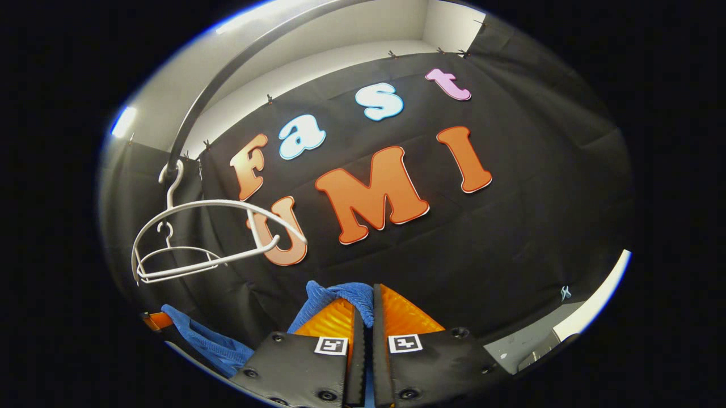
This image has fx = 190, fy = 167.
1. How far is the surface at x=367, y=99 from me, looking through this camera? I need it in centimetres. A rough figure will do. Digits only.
71
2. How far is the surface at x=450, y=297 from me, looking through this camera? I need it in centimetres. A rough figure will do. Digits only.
62
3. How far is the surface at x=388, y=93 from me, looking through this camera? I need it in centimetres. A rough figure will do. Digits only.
70
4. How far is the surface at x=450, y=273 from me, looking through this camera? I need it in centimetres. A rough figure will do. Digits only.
62
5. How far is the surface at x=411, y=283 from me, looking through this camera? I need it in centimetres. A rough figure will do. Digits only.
64
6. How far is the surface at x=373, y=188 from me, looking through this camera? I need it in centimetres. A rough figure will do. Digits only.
66
